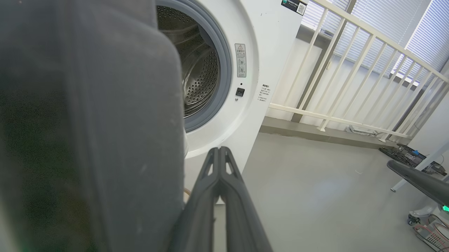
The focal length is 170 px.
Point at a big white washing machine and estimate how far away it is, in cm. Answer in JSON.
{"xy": [231, 35], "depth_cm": 39.7}
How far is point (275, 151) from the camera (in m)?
1.164
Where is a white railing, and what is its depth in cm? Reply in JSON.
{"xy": [384, 97], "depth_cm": 152.6}
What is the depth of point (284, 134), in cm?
147.2
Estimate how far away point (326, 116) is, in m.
1.503
